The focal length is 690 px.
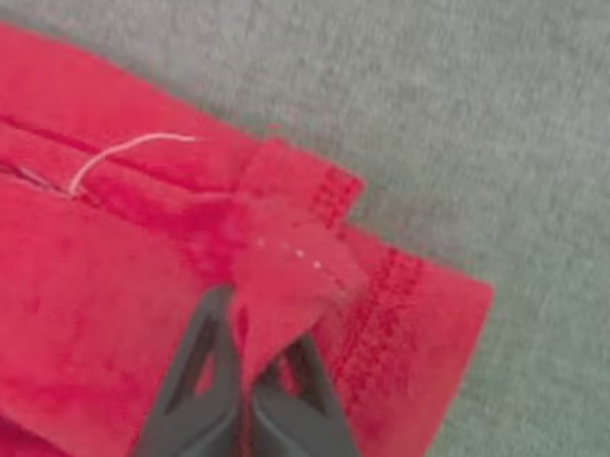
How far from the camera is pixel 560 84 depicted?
0.13m

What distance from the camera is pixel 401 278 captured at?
121 mm

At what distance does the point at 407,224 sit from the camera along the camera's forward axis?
5.23 inches

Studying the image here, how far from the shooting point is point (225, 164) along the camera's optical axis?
124 mm

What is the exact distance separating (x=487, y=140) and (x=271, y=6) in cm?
4.9

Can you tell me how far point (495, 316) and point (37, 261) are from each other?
0.279ft

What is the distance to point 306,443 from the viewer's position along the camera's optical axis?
0.07 meters

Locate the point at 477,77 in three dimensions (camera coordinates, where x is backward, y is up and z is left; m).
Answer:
(-0.133, 0.028, -0.032)

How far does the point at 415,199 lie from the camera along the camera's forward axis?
5.23 inches

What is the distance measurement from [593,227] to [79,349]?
9.6 cm

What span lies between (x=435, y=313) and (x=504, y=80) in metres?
0.05

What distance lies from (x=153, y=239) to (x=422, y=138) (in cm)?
5.4

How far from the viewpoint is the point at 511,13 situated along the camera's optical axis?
0.436ft

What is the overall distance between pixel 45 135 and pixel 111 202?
0.060ft

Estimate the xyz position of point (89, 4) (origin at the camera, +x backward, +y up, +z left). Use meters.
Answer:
(-0.135, 0.045, 0.044)

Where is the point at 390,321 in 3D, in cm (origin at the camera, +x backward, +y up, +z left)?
(-12.0, -1.6, -1.4)

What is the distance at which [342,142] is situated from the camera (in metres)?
0.13

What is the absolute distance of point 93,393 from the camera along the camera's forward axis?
12.0 cm
